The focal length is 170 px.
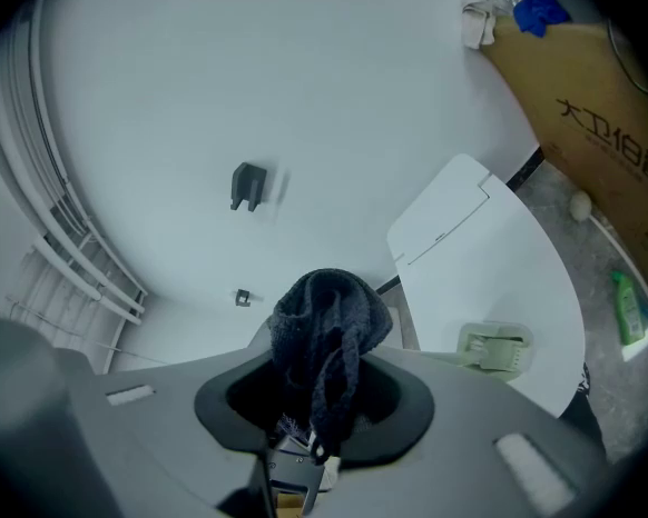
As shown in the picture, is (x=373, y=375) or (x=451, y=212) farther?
(x=451, y=212)

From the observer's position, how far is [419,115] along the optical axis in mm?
392

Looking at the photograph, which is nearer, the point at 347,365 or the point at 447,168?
the point at 347,365

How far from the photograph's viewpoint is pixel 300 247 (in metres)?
0.919

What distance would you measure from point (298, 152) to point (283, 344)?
612 mm

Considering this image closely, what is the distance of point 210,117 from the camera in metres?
0.386

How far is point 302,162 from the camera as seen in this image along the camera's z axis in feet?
1.806

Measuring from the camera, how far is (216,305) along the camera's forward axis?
1756 millimetres

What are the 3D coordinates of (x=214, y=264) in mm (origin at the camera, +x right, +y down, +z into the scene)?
(-799, 39, 1080)

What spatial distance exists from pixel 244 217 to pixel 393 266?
0.917 meters

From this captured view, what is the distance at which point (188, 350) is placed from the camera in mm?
1700

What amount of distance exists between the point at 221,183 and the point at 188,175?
16.2cm

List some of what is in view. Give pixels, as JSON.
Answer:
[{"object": "dark blue cloth", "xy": [329, 321]}, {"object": "lid", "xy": [481, 256]}]

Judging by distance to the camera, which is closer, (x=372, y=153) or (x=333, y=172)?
(x=372, y=153)

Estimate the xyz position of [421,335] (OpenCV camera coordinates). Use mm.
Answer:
(274, 213, 413)

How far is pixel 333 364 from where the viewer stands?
0.075 meters

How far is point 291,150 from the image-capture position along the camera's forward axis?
512mm

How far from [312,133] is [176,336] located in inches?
109.78
